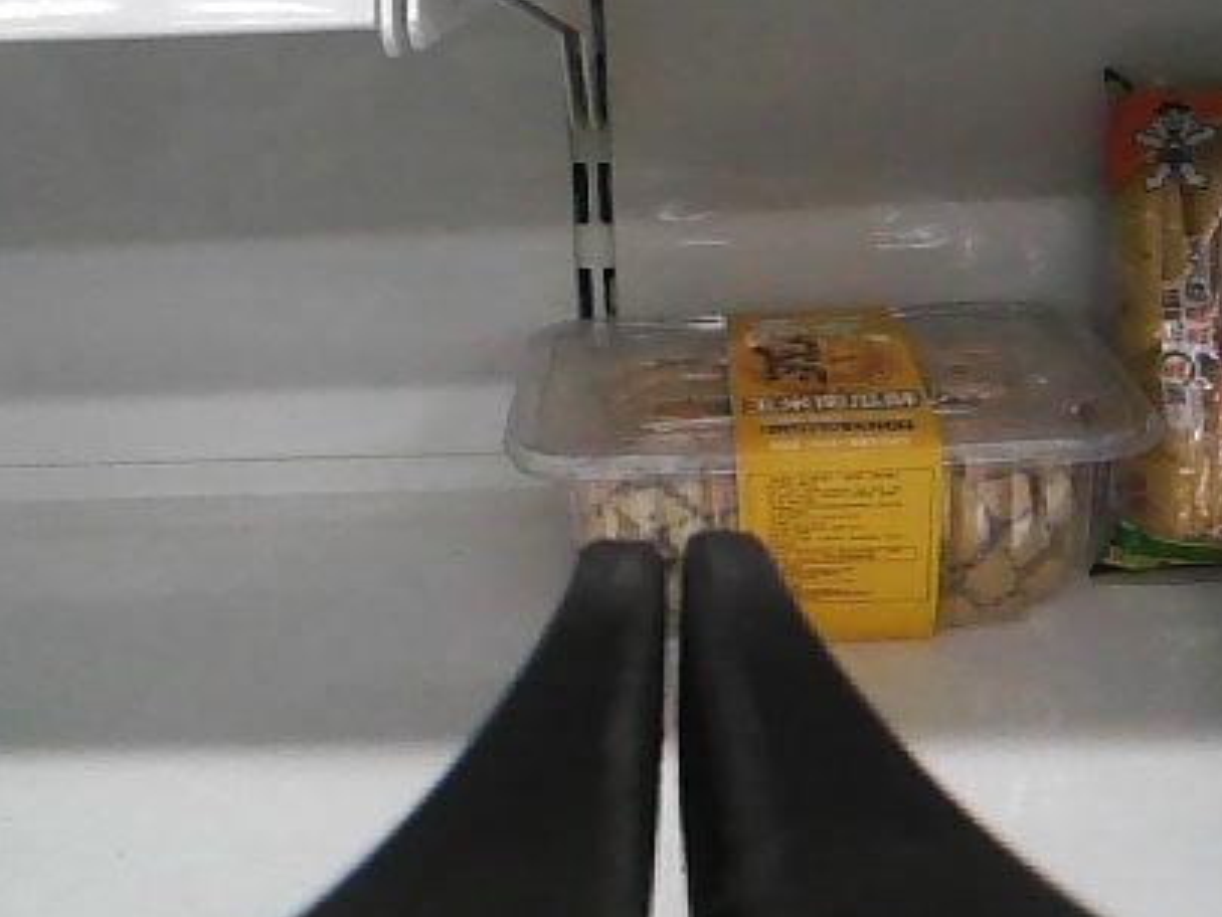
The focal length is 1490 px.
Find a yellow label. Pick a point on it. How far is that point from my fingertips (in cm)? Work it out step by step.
Where the fingertips would meet: at (661, 644), depth: about 12.0 cm
Yellow label: at (840, 481), depth: about 52.8 cm
Forward = object depth - fingertip depth = 52.8 - 12.0 = 40.8 cm
Right of the fingertips: about 6.3 cm
Down from the fingertips: about 4.4 cm
Straight-line distance = sqrt(forward^2 + right^2 + down^2) = sqrt(40.8^2 + 6.3^2 + 4.4^2) = 41.5 cm
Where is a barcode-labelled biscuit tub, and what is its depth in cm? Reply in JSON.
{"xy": [620, 414], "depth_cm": 57.4}
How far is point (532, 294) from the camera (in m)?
0.687
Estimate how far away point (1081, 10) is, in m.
0.639
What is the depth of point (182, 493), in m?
0.718
